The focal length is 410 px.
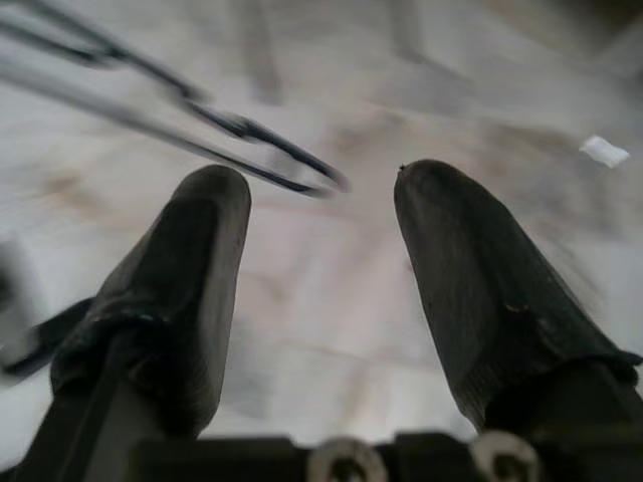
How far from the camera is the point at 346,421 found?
73.6 centimetres

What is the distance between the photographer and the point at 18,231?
76.5cm

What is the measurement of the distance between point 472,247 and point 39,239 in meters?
0.891

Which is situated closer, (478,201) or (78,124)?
(478,201)

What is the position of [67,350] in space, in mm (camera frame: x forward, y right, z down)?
(67, -42, 19)

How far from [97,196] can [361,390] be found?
0.637 metres

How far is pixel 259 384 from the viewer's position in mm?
738

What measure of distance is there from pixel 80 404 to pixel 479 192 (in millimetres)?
78

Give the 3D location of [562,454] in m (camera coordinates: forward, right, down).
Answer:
(0.055, 0.033, 0.030)

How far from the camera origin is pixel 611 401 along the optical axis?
0.062 m

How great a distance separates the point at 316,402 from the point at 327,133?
1.891 feet

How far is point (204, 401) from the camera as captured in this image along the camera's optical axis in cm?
7.5

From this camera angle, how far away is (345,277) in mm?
823

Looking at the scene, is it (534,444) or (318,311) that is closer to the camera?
(534,444)

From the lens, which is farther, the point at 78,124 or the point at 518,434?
the point at 78,124

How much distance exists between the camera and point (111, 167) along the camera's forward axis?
2.726 feet

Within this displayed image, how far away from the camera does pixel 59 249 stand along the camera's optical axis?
2.505 feet

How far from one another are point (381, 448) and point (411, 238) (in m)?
0.044

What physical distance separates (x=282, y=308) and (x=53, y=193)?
0.504m

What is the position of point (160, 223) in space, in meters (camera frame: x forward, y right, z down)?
(0.071, -0.028, -0.002)

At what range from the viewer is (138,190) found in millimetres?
821
